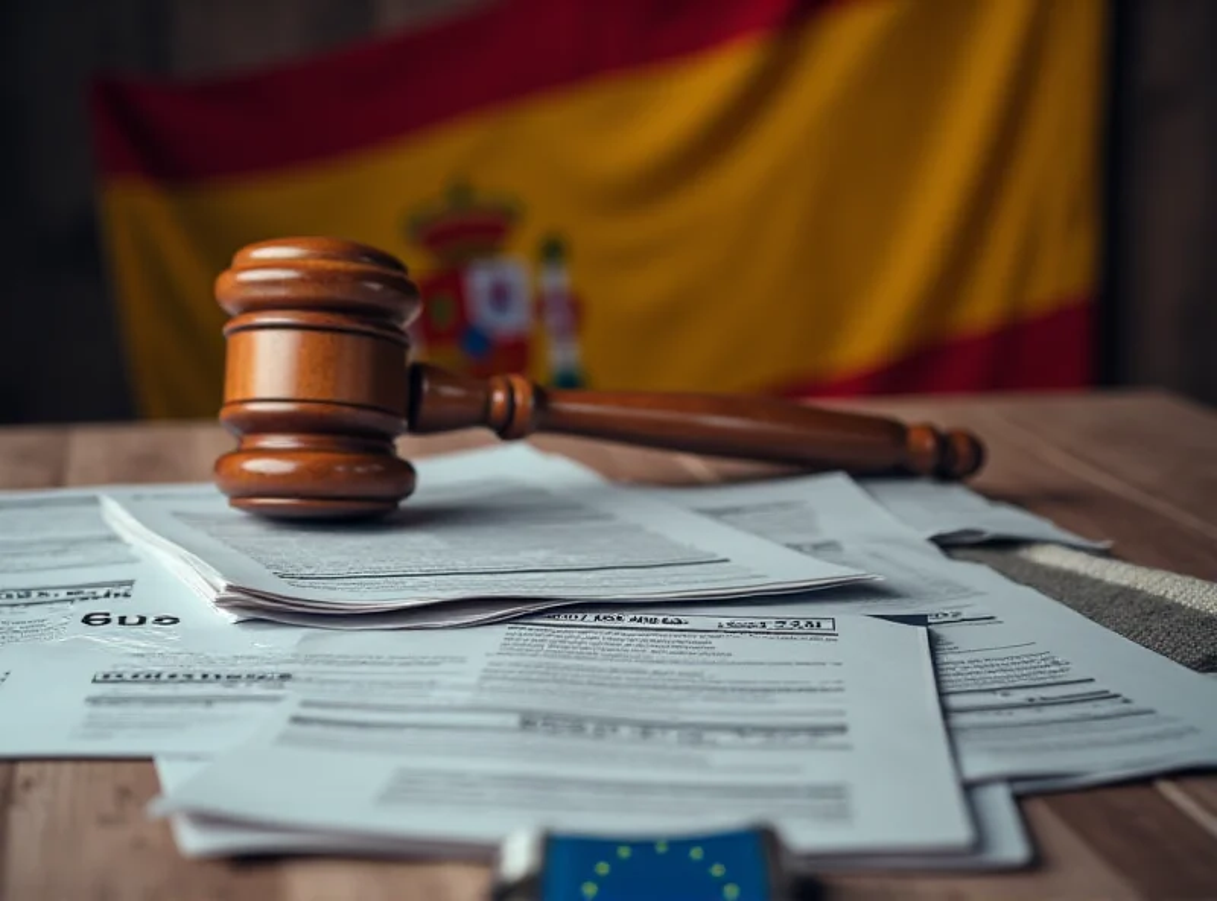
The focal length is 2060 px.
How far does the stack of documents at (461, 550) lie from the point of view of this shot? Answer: 659mm
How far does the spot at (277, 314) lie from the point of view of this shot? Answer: 685mm
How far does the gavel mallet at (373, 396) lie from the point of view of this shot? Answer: 692mm
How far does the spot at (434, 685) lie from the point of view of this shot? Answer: 538mm
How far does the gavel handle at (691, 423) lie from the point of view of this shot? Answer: 765mm
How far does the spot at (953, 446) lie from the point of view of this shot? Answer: 795mm
